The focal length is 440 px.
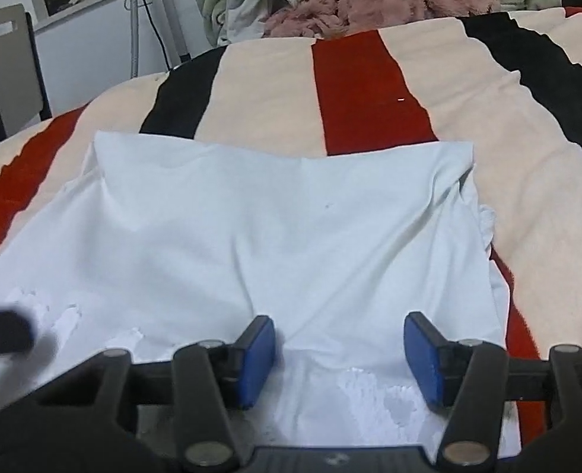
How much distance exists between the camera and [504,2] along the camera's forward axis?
945 mm

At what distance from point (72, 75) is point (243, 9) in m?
0.915

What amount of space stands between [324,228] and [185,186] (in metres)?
0.082

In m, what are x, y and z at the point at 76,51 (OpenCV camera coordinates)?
(-0.888, -0.728, 1.519)

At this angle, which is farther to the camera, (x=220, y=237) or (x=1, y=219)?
(x=1, y=219)

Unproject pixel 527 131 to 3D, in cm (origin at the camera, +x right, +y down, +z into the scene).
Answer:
(19.1, -8.5, 31.4)

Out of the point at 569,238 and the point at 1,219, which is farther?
the point at 1,219

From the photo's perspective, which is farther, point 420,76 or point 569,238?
point 420,76

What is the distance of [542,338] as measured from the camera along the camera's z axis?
0.171 metres

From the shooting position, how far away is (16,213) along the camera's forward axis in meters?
0.383

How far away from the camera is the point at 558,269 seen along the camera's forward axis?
203 millimetres

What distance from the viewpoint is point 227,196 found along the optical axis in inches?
8.80

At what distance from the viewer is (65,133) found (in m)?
0.518

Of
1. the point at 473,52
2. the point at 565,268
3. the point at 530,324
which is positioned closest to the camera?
the point at 530,324

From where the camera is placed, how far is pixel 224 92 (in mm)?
469

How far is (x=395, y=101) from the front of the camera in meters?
0.389

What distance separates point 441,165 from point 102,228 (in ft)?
0.590

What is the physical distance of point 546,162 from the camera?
0.280 m

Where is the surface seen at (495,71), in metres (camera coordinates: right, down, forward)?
(0.213, -0.175, 0.406)

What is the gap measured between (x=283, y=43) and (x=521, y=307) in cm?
49.5

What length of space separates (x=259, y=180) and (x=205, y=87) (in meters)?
0.313

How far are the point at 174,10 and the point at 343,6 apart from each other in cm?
70.1

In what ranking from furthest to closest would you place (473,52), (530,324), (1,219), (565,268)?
(473,52) > (1,219) > (565,268) > (530,324)
